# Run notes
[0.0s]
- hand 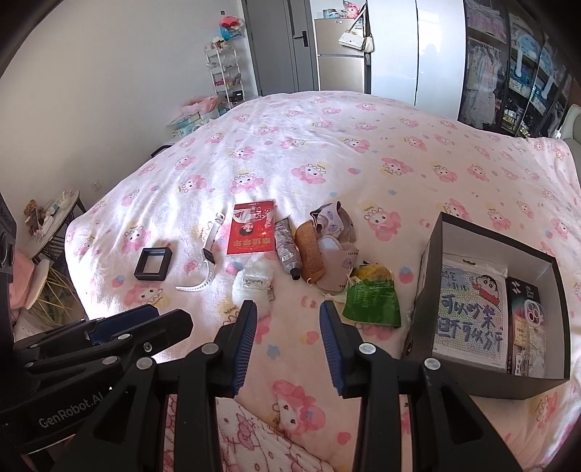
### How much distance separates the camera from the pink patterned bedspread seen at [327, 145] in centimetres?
61.0

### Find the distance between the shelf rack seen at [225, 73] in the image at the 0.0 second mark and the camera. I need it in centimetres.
180.2

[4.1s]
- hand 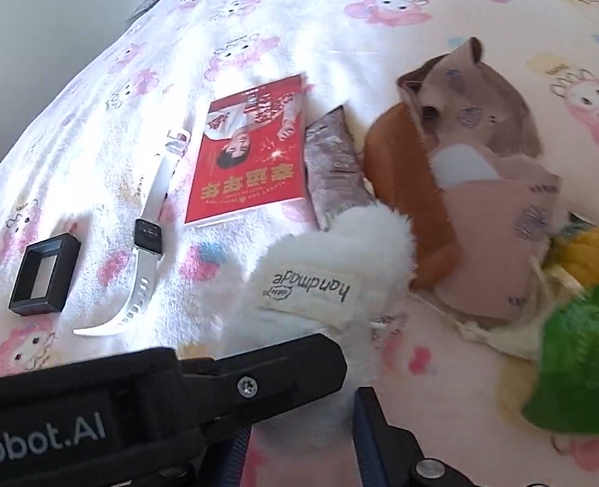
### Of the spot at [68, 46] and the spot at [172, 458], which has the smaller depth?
spot at [172, 458]

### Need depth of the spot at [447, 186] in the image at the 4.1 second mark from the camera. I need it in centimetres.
18.2

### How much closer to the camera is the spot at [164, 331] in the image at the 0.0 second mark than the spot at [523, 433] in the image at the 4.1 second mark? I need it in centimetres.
2.3

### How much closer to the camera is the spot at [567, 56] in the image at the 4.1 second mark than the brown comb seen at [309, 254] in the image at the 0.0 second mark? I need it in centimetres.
17.3

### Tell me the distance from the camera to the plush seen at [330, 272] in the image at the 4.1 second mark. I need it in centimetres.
13.9

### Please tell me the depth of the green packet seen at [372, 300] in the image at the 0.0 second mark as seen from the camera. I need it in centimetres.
29.7

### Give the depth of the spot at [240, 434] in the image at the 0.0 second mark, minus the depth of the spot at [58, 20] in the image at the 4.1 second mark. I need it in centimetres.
-122.5

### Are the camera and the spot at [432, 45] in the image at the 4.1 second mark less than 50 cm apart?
yep

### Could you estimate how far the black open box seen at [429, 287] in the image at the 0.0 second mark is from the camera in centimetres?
25.6

